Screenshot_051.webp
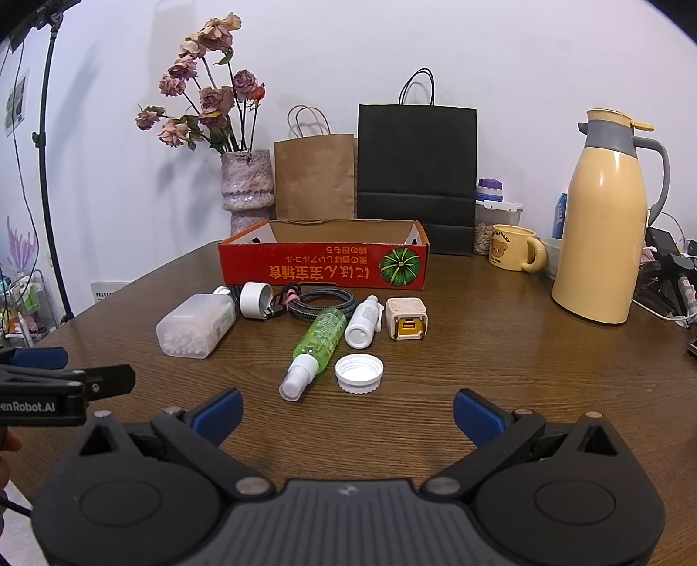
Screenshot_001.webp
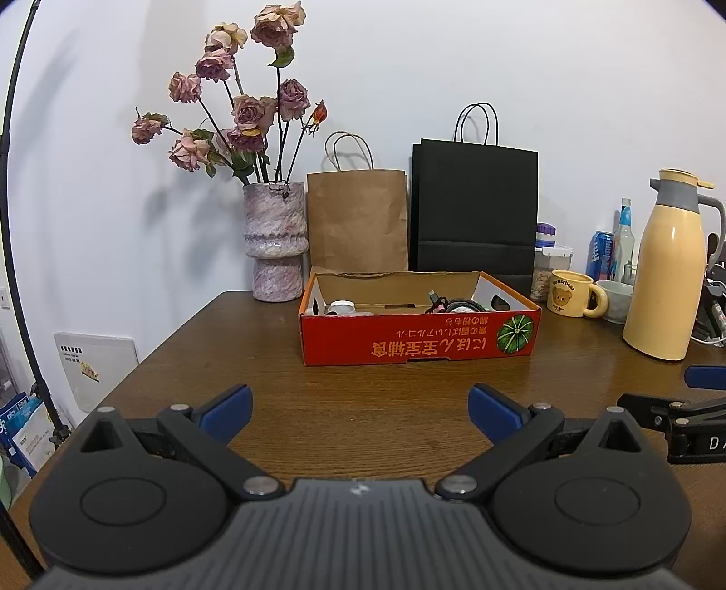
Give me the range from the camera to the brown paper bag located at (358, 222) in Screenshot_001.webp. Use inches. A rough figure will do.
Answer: 27 inches
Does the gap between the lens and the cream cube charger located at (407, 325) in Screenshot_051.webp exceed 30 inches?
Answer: no
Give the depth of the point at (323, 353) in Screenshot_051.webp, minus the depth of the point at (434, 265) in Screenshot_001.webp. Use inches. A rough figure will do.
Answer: -15 inches
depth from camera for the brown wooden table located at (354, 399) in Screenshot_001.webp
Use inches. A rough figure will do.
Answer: 14 inches
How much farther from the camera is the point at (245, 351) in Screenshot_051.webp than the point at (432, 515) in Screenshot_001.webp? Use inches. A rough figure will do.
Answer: 11 inches
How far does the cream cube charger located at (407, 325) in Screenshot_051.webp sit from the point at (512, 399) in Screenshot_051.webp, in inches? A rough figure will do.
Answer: 5 inches
